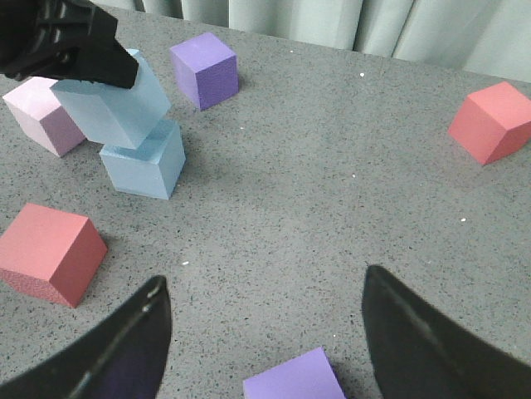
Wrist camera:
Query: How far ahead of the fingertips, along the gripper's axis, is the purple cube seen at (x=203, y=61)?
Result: about 16.2 in
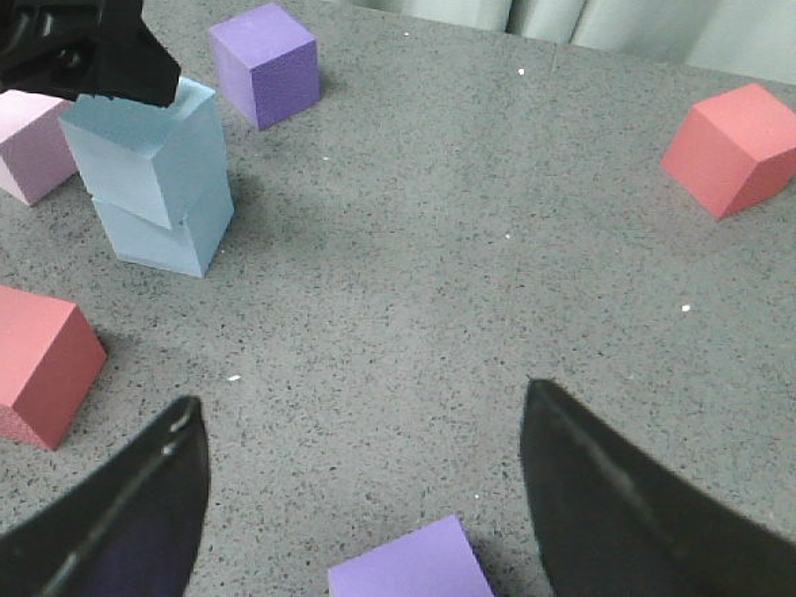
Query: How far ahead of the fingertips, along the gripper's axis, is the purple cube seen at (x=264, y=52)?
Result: about 16.2 in
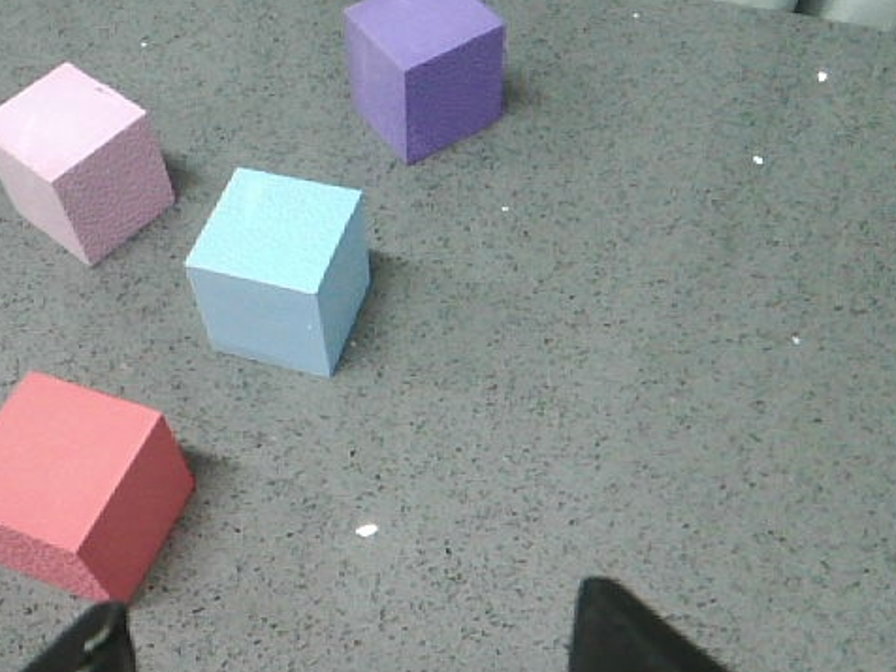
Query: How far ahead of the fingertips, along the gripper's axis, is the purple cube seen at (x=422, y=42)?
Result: about 15.4 in
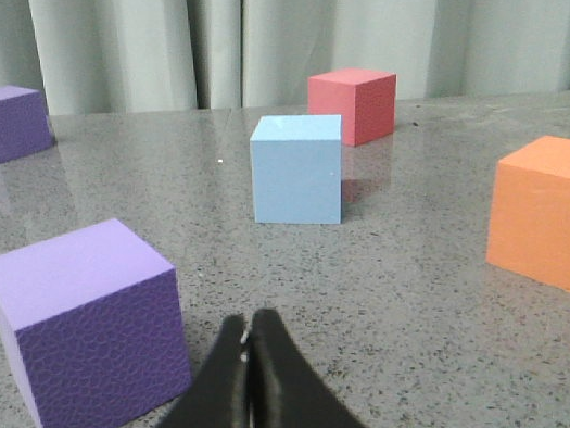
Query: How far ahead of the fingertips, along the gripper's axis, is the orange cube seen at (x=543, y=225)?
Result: about 6.3 in
